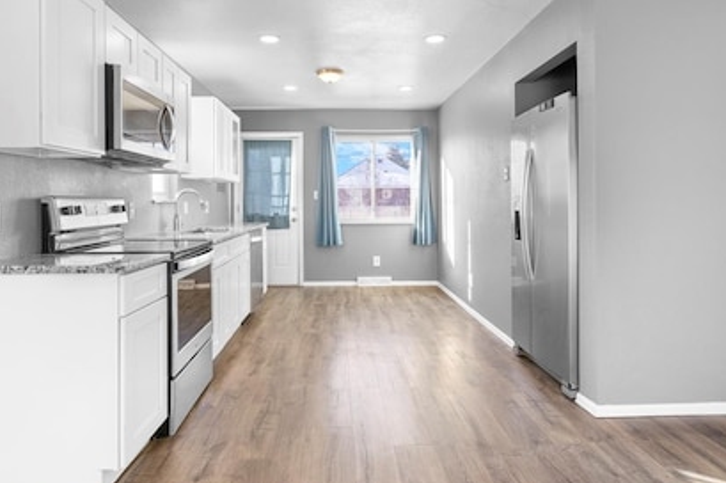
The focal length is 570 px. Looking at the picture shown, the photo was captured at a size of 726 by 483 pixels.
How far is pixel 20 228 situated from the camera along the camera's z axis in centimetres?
256

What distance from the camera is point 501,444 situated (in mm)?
2734

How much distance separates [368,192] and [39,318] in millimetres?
5962

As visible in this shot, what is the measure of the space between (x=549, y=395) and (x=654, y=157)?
1.49 meters

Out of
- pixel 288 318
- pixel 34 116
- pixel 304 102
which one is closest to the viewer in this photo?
pixel 34 116

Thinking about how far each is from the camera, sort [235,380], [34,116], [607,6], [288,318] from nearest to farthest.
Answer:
1. [34,116]
2. [607,6]
3. [235,380]
4. [288,318]

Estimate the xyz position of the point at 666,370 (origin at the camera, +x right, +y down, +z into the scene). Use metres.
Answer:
(1.64, 0.69, 3.15)

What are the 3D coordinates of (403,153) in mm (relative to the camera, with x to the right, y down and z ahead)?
(570, -1241, 7900)

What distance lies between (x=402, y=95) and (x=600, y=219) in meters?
4.07

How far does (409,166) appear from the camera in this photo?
25.9ft

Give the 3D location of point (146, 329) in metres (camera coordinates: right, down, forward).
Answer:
(-0.96, 0.38, 2.52)

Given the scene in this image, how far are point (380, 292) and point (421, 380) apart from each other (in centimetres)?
368

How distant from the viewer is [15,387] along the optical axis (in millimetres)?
2173

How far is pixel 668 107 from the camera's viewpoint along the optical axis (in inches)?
121

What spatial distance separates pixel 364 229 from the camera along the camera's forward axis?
785cm

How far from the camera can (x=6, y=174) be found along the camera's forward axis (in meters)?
2.43

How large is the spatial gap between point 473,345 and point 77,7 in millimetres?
3598

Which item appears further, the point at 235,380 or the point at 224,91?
the point at 224,91

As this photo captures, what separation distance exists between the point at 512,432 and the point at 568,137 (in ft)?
5.50

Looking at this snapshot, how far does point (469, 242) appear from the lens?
6.12 metres

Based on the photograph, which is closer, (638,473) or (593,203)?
(638,473)

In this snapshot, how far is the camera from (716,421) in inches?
121

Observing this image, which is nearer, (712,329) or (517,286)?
(712,329)
